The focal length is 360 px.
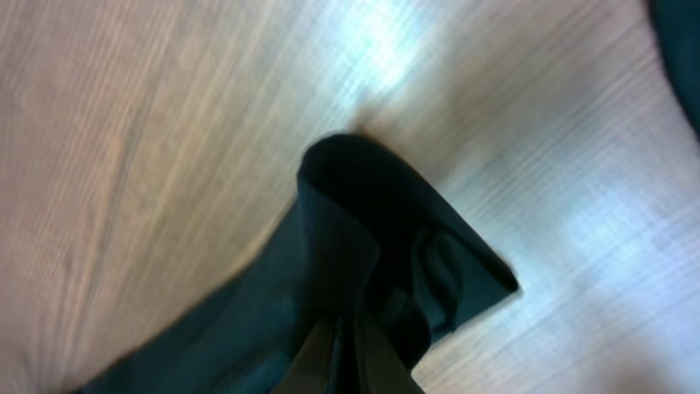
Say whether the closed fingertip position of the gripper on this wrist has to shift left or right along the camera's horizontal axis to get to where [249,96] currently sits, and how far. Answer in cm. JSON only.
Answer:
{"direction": "left", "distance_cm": 5.9}

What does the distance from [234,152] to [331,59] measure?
0.089m

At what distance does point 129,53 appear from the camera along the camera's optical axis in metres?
0.223

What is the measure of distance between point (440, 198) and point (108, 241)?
0.270 meters

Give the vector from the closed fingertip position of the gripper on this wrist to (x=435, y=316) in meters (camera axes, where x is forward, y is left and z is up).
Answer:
(0.133, -0.057, -0.043)

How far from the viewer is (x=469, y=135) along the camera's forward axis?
7.66 inches

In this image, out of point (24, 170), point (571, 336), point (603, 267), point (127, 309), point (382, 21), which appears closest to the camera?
point (382, 21)

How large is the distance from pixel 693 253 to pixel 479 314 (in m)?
0.119

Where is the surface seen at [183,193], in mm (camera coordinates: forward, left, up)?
(256, 118, 2)

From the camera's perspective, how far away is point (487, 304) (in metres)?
0.231

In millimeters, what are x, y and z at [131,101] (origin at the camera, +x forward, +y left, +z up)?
(236, 144, 63)

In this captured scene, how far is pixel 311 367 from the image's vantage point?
61mm

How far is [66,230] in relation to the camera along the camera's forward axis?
300 mm

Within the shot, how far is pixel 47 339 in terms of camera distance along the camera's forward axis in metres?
0.372

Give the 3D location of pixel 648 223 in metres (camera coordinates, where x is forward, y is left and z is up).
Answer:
(0.190, -0.163, -0.015)

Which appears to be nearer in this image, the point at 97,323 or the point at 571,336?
the point at 571,336

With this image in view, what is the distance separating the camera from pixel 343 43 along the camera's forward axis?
191mm

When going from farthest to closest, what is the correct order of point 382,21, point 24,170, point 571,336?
point 24,170 > point 571,336 > point 382,21

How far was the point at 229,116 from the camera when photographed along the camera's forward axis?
22.4cm

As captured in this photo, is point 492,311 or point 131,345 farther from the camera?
point 131,345

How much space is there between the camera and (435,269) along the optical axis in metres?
0.218

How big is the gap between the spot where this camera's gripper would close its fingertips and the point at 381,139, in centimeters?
13.2

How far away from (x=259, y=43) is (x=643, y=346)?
0.971 feet

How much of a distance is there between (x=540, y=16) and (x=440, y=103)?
2.35 inches

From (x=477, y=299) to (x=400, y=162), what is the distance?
0.103 metres

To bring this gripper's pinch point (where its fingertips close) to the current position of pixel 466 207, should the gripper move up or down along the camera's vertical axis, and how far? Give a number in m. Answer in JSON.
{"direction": "up", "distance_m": 0.028}
